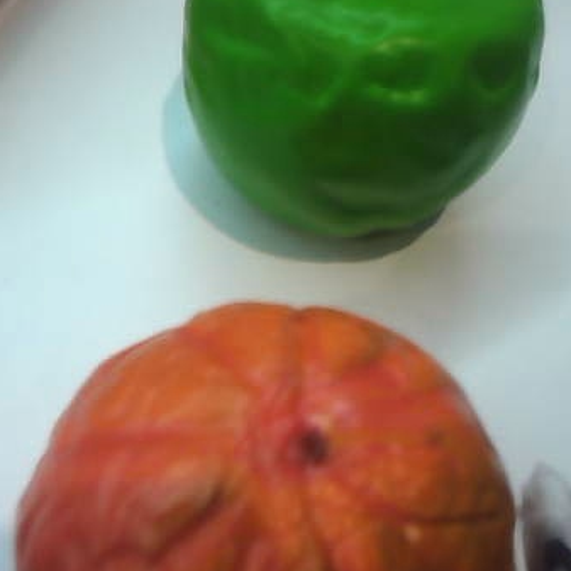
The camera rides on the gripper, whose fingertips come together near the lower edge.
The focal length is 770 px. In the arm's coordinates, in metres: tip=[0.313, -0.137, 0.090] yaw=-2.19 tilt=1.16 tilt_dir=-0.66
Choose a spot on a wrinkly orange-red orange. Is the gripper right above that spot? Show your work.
Wrinkly orange-red orange: pixel (271, 483)
Going straight down, the gripper lands at: (227, 560)
Gap right in the image ~ 0.004 m
Gap up in the image ~ 0.004 m
Image right, in the arm's axes = (cos(yaw), sin(yaw)) = (cos(-2.19), sin(-2.19)) = (-0.580, -0.814)
Image up, in the arm's axes = (-sin(yaw), cos(yaw)) = (0.814, -0.580)
Move = gap right * image right + gap up * image up = 0.004 * (-0.580, -0.814) + 0.004 * (0.814, -0.580) = (0.001, -0.006) m
New position = tip + move = (0.313, -0.137) + (0.001, -0.006) = (0.314, -0.143) m
Length of the move = sqrt(0.001**2 + (-0.006)**2) = 0.006 m
Lined up (within 0.02 m)? 0.006 < 0.02, so yes
